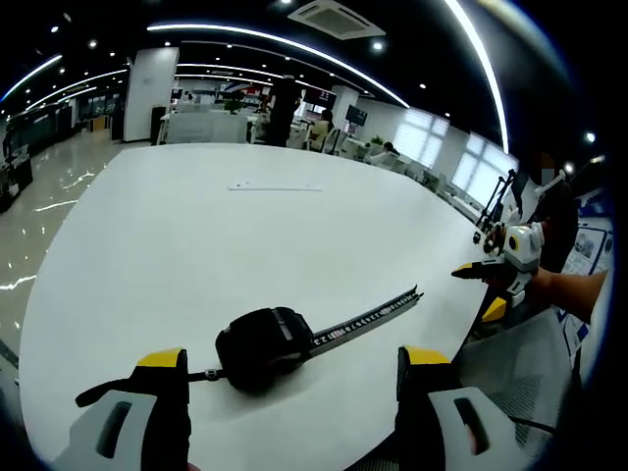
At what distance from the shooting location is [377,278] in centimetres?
37.0

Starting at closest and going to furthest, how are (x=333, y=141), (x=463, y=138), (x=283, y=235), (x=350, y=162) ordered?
(x=283, y=235)
(x=350, y=162)
(x=333, y=141)
(x=463, y=138)

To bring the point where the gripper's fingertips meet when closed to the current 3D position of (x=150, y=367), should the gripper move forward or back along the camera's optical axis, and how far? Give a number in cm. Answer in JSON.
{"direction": "back", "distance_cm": 5.7}

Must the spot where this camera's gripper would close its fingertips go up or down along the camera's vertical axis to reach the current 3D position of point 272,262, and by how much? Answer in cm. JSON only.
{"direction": "up", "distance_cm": 3.5}

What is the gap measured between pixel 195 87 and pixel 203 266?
633.6 cm

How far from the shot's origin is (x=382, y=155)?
320.1 cm

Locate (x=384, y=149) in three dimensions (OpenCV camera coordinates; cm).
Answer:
(153.3, -185.8, 339.9)

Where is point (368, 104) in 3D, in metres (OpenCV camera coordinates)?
(2.265, -4.964, 5.677)

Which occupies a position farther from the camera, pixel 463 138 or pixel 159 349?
pixel 463 138

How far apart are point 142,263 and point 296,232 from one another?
0.961 feet

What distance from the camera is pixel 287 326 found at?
0.152 meters

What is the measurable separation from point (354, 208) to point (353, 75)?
6329mm

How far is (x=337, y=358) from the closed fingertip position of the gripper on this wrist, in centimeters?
13.8

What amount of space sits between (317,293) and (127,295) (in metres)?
0.276

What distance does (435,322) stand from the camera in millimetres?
310

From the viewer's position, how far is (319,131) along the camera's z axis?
3405 mm

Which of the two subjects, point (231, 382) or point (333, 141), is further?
point (333, 141)

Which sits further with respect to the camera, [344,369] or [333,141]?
[333,141]

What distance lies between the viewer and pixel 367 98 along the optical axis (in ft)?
18.468

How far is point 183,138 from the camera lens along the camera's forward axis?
0.854 m

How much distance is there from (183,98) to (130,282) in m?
5.864

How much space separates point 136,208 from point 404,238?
0.691m

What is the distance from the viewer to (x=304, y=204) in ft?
1.756

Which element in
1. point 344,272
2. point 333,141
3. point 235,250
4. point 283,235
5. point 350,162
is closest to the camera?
point 235,250

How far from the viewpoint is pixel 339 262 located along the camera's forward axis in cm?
37.9

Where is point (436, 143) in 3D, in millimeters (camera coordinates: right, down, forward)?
(3672, -2874, 4328)

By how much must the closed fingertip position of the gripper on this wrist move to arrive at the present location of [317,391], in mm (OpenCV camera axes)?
(12, 96, 70)
